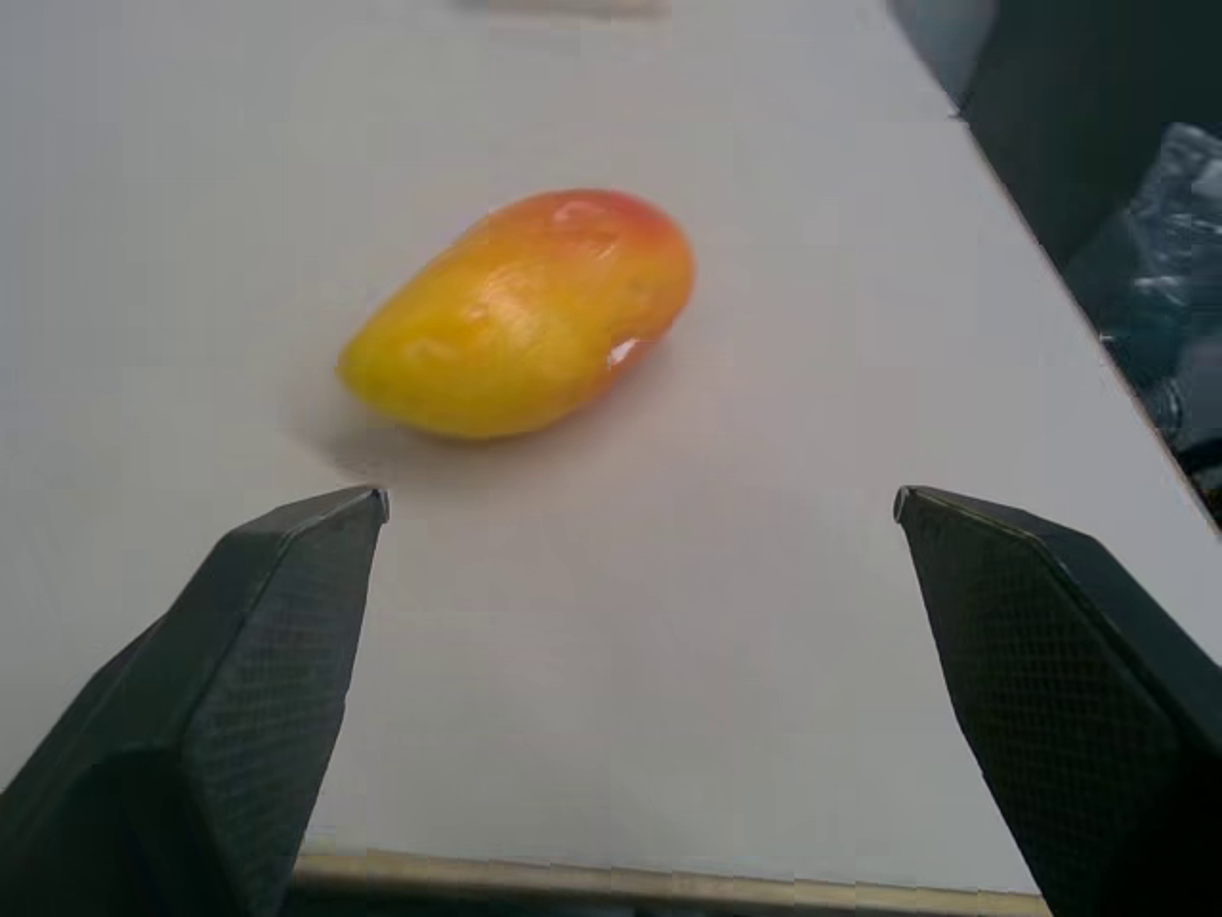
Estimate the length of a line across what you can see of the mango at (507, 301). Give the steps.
Actual size ~ 5.7 cm
Opposite edges: (455, 242), (593, 397)
Size in the image = sqrt((593 - 455)**2 + (397 - 242)**2) = 208 px
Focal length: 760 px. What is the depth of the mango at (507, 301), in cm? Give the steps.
Depth = focal length * actual size / size in the image = 760 * 5.7 / 208 = 20.8 cm
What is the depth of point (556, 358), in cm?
19.9
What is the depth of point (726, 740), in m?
0.17
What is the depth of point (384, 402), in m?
0.19
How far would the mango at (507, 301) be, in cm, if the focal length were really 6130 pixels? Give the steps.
Depth = focal length * actual size / size in the image = 6130 * 5.7 / 208 = 168.0 cm
